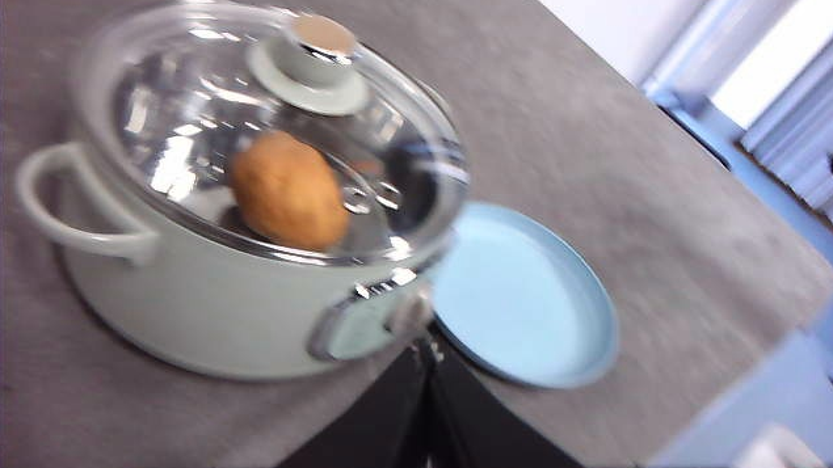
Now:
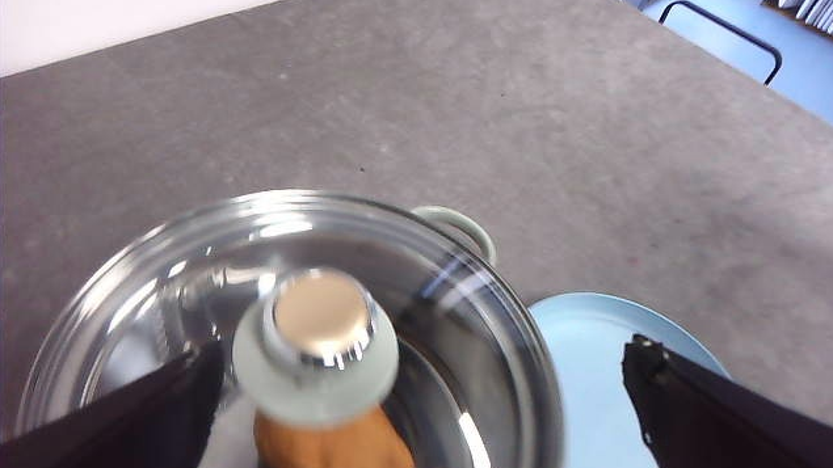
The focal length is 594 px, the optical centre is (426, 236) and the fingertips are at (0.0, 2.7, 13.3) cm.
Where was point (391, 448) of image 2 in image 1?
[334, 200]
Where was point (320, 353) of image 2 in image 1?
[315, 48]
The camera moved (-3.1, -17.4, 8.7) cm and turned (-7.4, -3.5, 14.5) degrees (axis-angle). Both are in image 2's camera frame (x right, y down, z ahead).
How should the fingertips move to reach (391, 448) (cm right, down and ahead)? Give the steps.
Same point in image 1: (334, 200)
Lens distortion: small
With the camera's turn undone = (334, 200) rotated by (7.4, 3.5, -14.5) degrees = (354, 143)
Shift in y = 143 − 448 = -305 px
Pixels from centre = 143 − 236 = -93 px
Depth = (focal length × move down − pixels from centre × move ahead) / shift = (594 × (-17.4) − (-93) × 8.7) / (-305) = (-10335.6 − (-809.1)) / (-305) = -9526.5 / (-305) = 31.2 cm
Right of the camera = (x − centre x) × depth / focal length = (391 − 426) × 31.2 / 594 = -1.8 cm
Down from the camera = (y − centre y) × depth / focal length = (448 − 236) × 31.2 / 594 = 11.1 cm
Offset = (right, down, depth) − fingertips = (-1.8, 11.1, 31.2) − (0.0, 2.7, 13.3) = (-1.8, 8.4, 17.9) cm
Between the fingers? no
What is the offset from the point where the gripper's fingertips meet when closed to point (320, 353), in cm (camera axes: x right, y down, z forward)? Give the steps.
Same point in image 1: (315, 48)
Lens distortion: small
With the camera's turn undone = (315, 48) rotated by (7.4, 3.5, -14.5) degrees = (293, -6)
Shift in y = -6 − 353 = -359 px
Pixels from centre = -6 − 236 = -242 px
Depth = (focal length × move down − pixels from centre × move ahead) / shift = (594 × (-17.4) − (-242) × 8.7) / (-359) = (-10335.6 − (-2105.4)) / (-359) = -8230.2 / (-359) = 22.9 cm
Right of the camera = (x − centre x) × depth / focal length = (320 − 426) × 22.9 / 594 = -4.1 cm
Down from the camera = (y − centre y) × depth / focal length = (353 − 236) × 22.9 / 594 = 4.5 cm
Offset = (right, down, depth) − fingertips = (-4.1, 4.5, 22.9) − (0.0, 2.7, 13.3) = (-4.1, 1.8, 9.6) cm
Between the fingers? no
